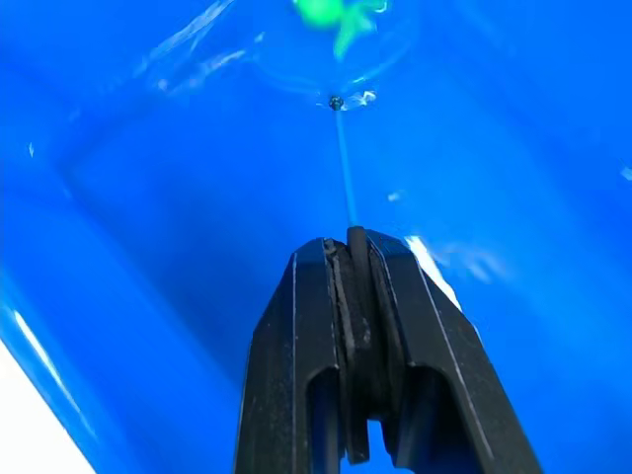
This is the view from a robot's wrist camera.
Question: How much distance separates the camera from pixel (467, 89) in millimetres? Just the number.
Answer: 156

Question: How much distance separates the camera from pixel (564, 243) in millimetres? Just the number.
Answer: 148

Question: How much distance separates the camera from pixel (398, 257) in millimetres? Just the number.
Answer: 74

